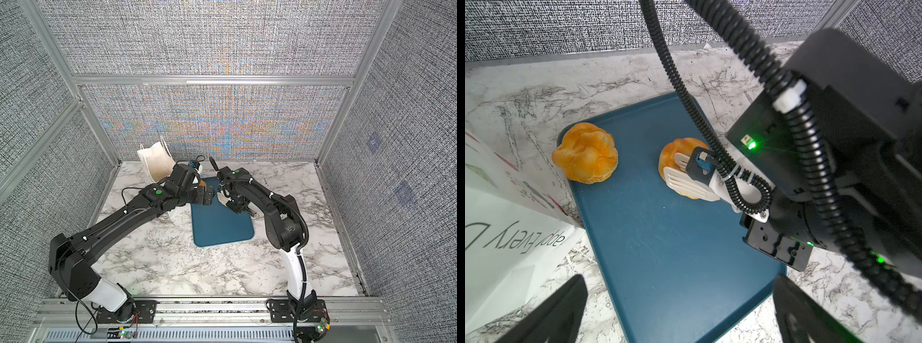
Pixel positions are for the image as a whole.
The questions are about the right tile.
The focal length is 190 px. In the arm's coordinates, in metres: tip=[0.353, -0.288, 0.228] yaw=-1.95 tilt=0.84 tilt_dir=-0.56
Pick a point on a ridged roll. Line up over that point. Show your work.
Ridged roll: pixel (585, 157)
Going straight down, the gripper lands at: (648, 262)
Error right in the picture ≈ -0.098 m
Error up in the picture ≈ 0.133 m
Picture right, in the arm's axes = (cos(yaw), sin(yaw)) = (cos(-1.95), sin(-1.95)) = (-0.370, -0.929)
Picture up, in the arm's axes = (-sin(yaw), cos(yaw)) = (0.929, -0.370)
Move = error right × picture right + error up × picture up = -0.098 × (-0.370, -0.929) + 0.133 × (0.929, -0.370) = (0.160, 0.042) m
Goal = tip + move = (0.353, -0.288) + (0.160, 0.042) = (0.513, -0.246) m
Length of the move = √(0.160² + 0.042²) = 0.165 m
Lined up to begin with (within 0.02 m)? 0.165 ≥ 0.02, so no
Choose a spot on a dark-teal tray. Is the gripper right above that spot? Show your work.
Dark-teal tray: pixel (663, 252)
Going straight down, the gripper lands at: (648, 262)
Error right in the picture ≈ 0.022 m
Error up in the picture ≈ 0.013 m
Picture right, in the arm's axes = (cos(yaw), sin(yaw)) = (cos(-1.95), sin(-1.95)) = (-0.370, -0.929)
Picture up, in the arm's axes = (-sin(yaw), cos(yaw)) = (0.929, -0.370)
Move = error right × picture right + error up × picture up = 0.022 × (-0.370, -0.929) + 0.013 × (0.929, -0.370) = (0.004, -0.025) m
Goal = tip + move = (0.353, -0.288) + (0.004, -0.025) = (0.357, -0.313) m
Length of the move = √(0.004² + (-0.025)²) = 0.025 m
Lined up (within 0.02 m)? 0.025 ≥ 0.02, so no
